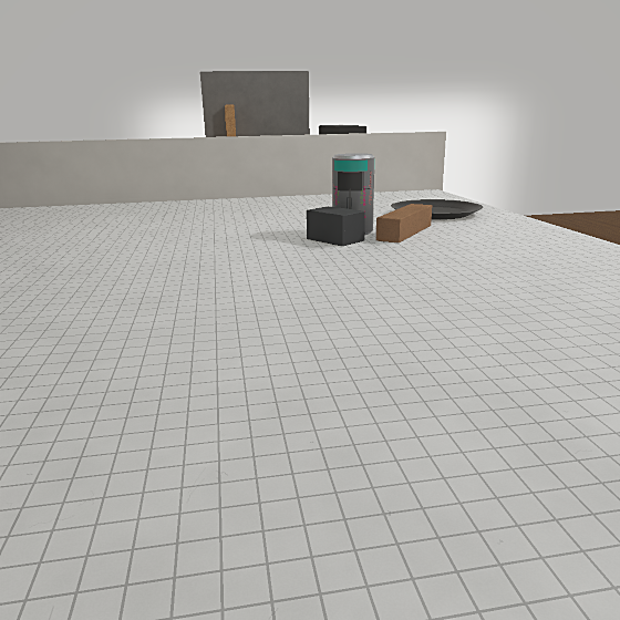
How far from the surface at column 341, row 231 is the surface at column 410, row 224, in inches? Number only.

4.7

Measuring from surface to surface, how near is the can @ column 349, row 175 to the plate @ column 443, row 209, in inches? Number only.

4.4

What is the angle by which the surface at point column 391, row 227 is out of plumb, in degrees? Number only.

0

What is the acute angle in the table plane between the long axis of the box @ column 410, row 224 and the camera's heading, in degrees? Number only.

31

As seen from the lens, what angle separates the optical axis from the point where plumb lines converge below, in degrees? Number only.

70

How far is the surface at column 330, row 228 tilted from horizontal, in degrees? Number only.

90

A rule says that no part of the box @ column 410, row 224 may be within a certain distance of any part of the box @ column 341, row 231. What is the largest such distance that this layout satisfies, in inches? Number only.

0.7

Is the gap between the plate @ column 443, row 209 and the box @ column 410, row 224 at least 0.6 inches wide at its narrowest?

Yes

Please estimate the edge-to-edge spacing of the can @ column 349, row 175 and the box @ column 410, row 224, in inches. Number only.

1.0

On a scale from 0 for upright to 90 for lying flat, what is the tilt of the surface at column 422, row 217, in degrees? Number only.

1

